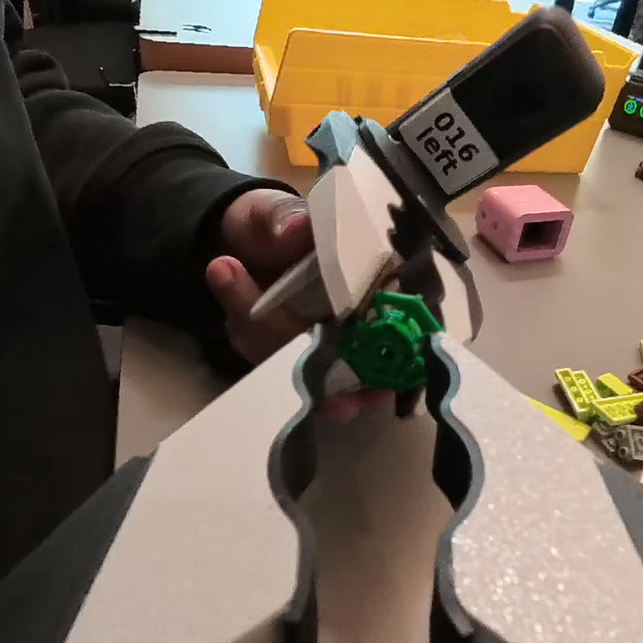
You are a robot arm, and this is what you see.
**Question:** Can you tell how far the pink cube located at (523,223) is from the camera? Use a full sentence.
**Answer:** The distance from the camera to the pink cube located at (523,223) is 15.8in.

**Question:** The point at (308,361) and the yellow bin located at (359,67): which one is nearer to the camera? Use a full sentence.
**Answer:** Of the yellow bin located at (359,67) and the point at (308,361), the one nearer the lens is the point at (308,361).

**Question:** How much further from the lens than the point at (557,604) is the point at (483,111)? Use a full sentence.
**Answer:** Subtracting the depth of the point at (557,604) from that of the point at (483,111) gives 7.9in.

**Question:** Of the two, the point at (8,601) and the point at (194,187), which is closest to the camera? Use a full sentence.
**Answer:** Weighing the point at (8,601) against the point at (194,187) for camera distance, the nearer is the point at (8,601).

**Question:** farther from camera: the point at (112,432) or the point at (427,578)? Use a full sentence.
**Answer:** From the camera's viewpoint, the farther of the point at (112,432) and the point at (427,578) is the point at (112,432).

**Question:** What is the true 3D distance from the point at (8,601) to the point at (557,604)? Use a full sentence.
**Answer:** The actual distance between the point at (8,601) and the point at (557,604) is close to 2.5in.

